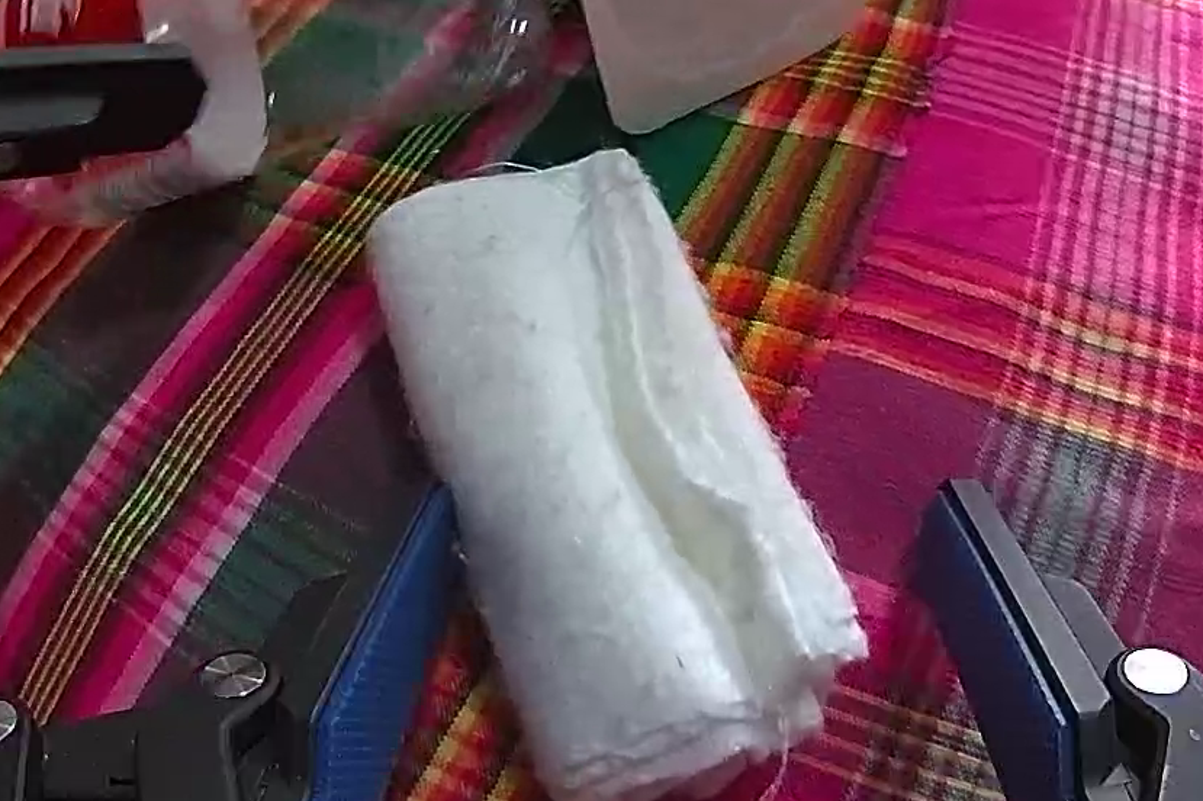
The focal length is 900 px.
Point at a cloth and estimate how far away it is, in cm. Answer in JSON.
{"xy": [666, 605], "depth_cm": 9.5}
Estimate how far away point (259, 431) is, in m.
0.14
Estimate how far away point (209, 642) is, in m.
0.11
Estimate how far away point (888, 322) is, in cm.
14.0
